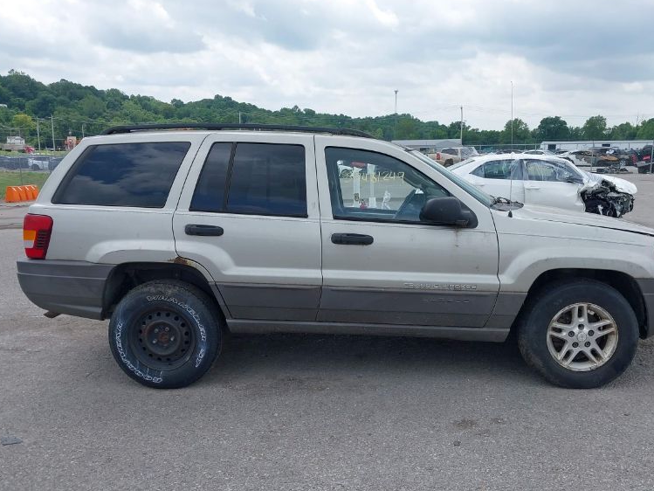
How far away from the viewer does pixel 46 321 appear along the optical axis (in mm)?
6042

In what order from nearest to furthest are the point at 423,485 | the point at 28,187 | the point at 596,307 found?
1. the point at 423,485
2. the point at 596,307
3. the point at 28,187

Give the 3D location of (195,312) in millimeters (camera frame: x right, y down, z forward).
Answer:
(-958, 486, 4282)

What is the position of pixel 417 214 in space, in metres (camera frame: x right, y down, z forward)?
(0.65, -0.22, 4.19)

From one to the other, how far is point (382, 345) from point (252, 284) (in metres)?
1.54

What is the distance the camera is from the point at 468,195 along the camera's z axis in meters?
4.21

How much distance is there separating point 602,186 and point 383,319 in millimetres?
9214

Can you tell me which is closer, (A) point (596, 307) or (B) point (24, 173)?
(A) point (596, 307)

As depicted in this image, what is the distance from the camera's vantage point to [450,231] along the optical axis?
4.11m

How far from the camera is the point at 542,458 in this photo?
10.8 ft

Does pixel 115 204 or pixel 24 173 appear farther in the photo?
pixel 24 173

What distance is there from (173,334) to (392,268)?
1.70 meters

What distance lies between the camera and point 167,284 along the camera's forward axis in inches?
173

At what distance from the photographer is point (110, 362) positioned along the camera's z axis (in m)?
4.96

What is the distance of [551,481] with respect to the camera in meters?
3.07

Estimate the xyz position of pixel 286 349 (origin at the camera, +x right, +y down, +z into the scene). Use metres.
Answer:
(-0.35, 0.92, 5.17)

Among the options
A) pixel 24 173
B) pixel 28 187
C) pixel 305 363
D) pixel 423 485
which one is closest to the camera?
pixel 423 485

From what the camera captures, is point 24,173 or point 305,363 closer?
point 305,363

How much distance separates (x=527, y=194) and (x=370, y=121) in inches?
1371

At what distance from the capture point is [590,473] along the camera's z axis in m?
3.13

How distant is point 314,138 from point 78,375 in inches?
104

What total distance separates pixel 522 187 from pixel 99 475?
33.0 ft

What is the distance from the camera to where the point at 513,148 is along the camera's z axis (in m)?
42.7
